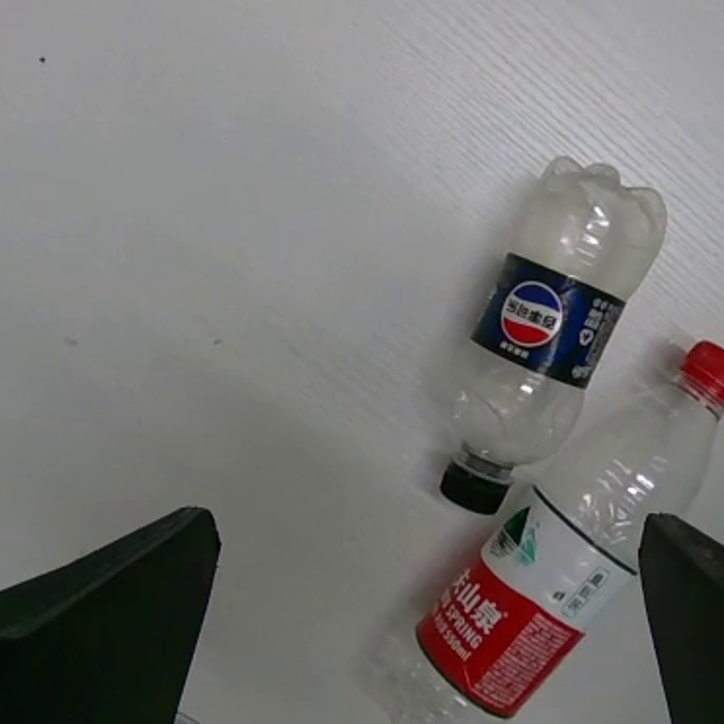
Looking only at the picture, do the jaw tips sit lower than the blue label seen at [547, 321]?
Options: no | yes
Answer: yes
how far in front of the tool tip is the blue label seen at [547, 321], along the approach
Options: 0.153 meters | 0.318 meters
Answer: 0.153 meters
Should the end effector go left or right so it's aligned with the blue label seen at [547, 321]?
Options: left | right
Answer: right
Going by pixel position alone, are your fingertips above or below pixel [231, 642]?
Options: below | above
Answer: above
